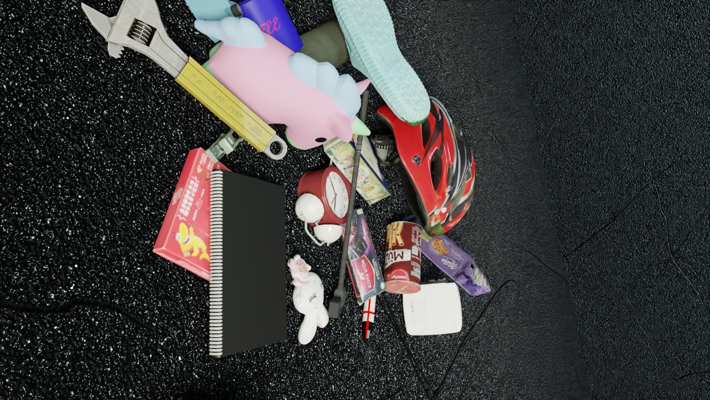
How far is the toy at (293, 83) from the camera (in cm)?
63.5
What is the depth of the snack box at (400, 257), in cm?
95.4
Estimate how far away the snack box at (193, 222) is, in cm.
59.2
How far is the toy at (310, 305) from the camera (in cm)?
71.8
